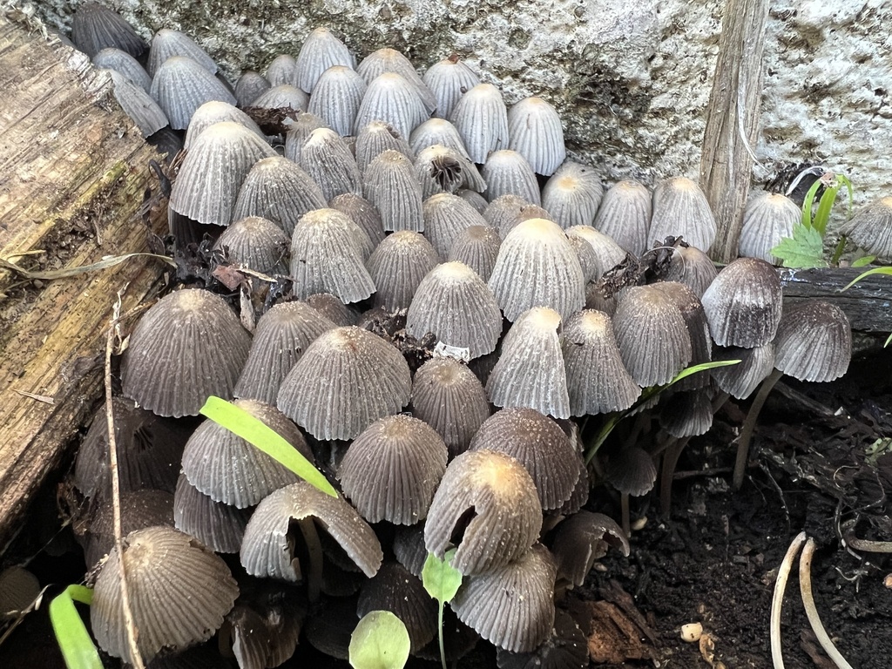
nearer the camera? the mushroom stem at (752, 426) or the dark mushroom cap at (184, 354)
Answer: dark mushroom cap
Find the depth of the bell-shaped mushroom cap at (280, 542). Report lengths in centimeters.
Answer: 20.8
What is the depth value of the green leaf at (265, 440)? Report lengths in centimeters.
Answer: 21.4
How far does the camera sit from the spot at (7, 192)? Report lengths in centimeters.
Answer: 26.2
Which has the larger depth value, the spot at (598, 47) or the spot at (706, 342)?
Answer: spot at (598, 47)
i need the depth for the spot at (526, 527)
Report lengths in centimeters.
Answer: 21.0
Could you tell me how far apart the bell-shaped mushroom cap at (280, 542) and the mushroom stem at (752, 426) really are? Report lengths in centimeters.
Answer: 14.3
